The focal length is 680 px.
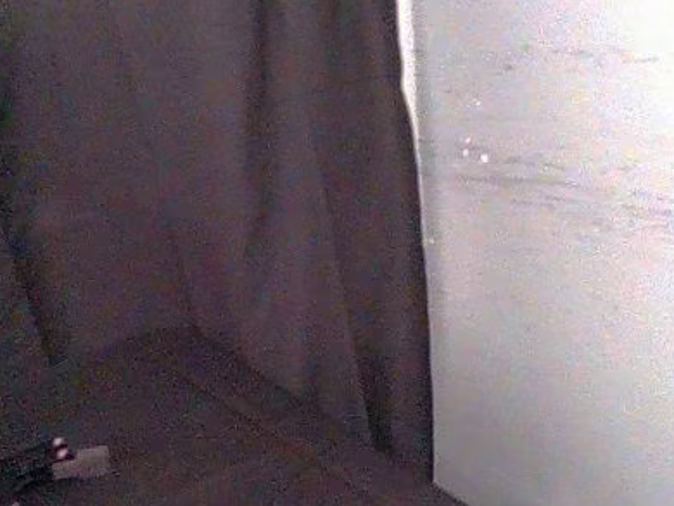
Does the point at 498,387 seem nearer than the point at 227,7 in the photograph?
No

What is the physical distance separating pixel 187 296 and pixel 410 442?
37.8 centimetres

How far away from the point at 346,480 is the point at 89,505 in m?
0.216

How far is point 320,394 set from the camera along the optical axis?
3.069ft

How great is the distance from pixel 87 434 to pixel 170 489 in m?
0.139

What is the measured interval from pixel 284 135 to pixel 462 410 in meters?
0.431

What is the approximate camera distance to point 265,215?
0.849 meters

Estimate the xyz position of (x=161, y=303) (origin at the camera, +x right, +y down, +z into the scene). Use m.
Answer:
(-0.226, 0.065, 0.855)

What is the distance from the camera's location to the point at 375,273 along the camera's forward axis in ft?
2.874

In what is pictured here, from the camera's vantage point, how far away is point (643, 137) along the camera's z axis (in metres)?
0.647

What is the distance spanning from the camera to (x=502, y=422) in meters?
0.872

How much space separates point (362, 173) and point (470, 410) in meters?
0.344

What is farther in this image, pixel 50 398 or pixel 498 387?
pixel 498 387

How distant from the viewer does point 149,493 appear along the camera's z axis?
0.546 m

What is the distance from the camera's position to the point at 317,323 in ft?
2.979

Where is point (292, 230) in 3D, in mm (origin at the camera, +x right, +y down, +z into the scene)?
(-57, -27, 863)

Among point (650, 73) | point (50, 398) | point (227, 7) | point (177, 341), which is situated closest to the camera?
point (650, 73)

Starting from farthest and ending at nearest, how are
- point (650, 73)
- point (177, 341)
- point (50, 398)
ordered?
1. point (177, 341)
2. point (50, 398)
3. point (650, 73)

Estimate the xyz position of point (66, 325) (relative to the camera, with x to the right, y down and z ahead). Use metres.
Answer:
(-0.329, 0.088, 0.794)

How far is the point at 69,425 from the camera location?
652mm

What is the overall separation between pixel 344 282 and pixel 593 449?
0.350m

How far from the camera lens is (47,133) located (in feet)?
2.390

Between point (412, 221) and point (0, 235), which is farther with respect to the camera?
point (412, 221)
